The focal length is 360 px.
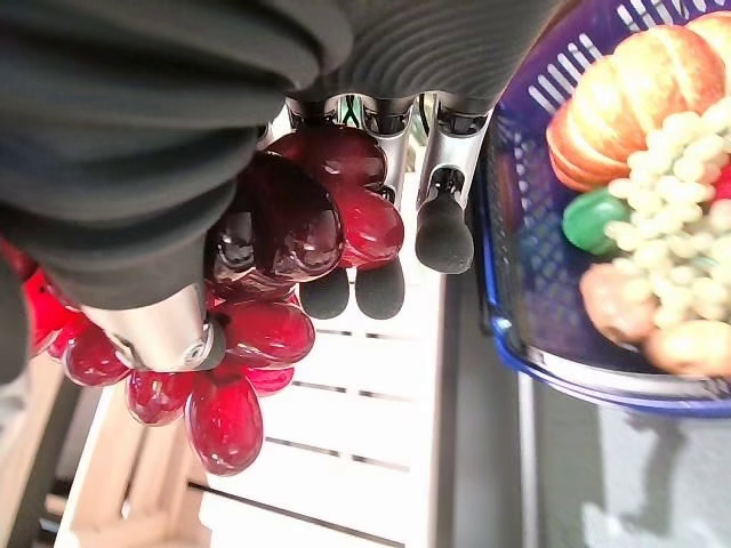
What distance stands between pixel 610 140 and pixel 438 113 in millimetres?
390

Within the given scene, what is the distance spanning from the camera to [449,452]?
0.306m

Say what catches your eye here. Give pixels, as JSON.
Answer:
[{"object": "grapes", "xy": [286, 228]}]

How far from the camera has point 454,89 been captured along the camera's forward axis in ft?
0.312

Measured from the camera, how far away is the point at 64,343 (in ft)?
0.372

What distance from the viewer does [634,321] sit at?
394 mm

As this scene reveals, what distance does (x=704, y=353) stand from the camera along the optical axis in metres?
0.348

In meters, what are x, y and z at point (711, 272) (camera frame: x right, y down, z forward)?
(0.346, -0.023, 0.342)

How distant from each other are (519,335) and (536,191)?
22.9 centimetres

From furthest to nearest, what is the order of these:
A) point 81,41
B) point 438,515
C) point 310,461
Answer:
point 310,461
point 438,515
point 81,41

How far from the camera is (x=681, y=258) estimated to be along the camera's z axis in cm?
35.8

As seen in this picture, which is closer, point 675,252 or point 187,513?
point 675,252

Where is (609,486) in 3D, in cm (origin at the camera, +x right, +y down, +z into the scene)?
(41.0, 30.1, 57.0)

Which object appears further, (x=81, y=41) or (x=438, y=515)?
(x=438, y=515)

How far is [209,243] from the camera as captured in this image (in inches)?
3.46

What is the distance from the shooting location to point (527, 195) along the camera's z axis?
0.463m

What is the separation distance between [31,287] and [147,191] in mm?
88

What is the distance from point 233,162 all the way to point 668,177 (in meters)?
0.446
